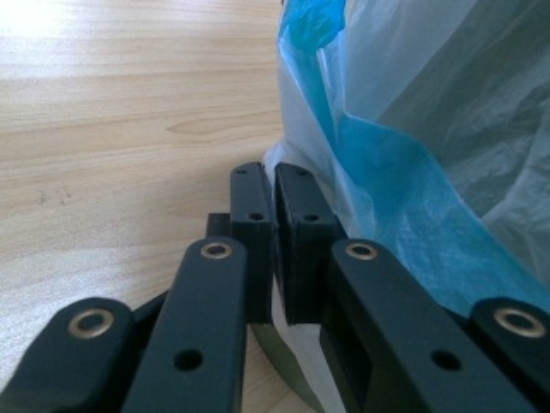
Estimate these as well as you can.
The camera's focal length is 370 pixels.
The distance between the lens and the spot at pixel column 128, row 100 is 21.8 cm.
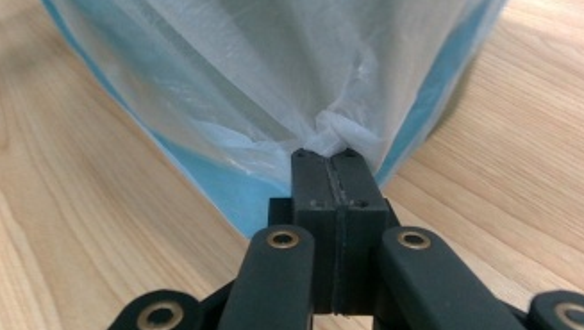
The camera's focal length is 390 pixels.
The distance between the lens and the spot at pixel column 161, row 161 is 18.7 cm.
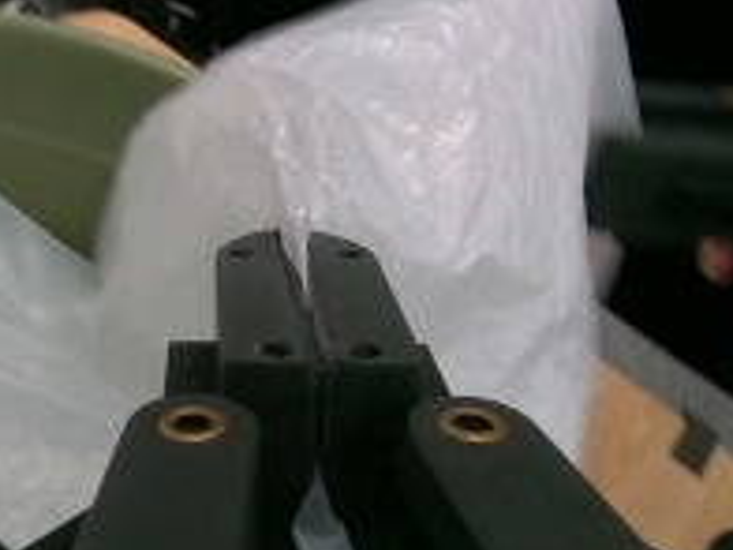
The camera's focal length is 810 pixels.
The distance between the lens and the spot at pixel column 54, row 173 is 22.2 cm.
